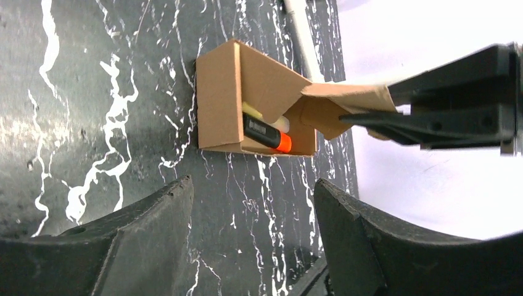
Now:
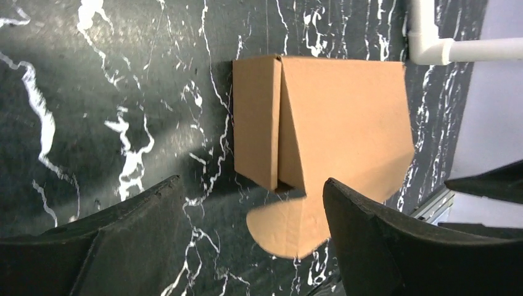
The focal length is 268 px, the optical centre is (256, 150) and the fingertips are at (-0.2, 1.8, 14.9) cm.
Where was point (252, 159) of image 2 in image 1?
[217, 124]
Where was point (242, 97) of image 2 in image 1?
[205, 79]
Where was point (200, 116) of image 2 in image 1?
[174, 86]
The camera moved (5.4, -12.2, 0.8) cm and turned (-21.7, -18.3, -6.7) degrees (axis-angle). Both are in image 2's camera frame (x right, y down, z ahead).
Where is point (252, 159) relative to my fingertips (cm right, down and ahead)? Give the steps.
In image 1: (217, 124)
Lens distortion: small
With the camera's turn undone = (217, 124) rotated by (21.7, 18.3, 6.7) degrees = (315, 11)
Parallax in y = 11 - 159 = -148 px
Pixels from centre = 11 - 150 = -139 px
Depth = (focal length × move down - pixels from centre × move ahead) / parallax = (268 × (-12.2) - (-139) × 0.8) / (-148) = (-3269.6 - (-111.2)) / (-148) = -3158.4 / (-148) = 21.3 cm
Right of the camera = (x - centre x) × depth / focal length = (252 - 256) × 21.3 / 268 = -0.3 cm
Down from the camera = (y - centre y) × depth / focal length = (159 - 150) × 21.3 / 268 = 0.7 cm
From the fingertips = (right, down, depth) - fingertips = (-0.3, 0.7, 21.3) - (-0.2, 1.8, 14.9) = (-0.1, -1.1, 6.4) cm
Would closing now pinch that exact spot? no
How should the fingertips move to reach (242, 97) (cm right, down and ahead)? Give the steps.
In image 1: (205, 79)
Lens distortion: small
With the camera's turn undone = (205, 79) rotated by (21.7, 18.3, 6.7) degrees = (308, -50)
Parallax in y = -50 - 97 = -147 px
Pixels from centre = -50 - 150 = -200 px
Depth = (focal length × move down - pixels from centre × move ahead) / parallax = (268 × (-12.2) - (-200) × 0.8) / (-147) = (-3269.6 - (-160)) / (-147) = -3109.6 / (-147) = 21.2 cm
Right of the camera = (x - centre x) × depth / focal length = (242 - 256) × 21.2 / 268 = -1.1 cm
Down from the camera = (y - centre y) × depth / focal length = (97 - 150) × 21.2 / 268 = -4.2 cm
From the fingertips = (right, down, depth) - fingertips = (-1.1, -4.2, 21.2) - (-0.2, 1.8, 14.9) = (-0.9, -6.0, 6.3) cm
Would closing now pinch that exact spot? no
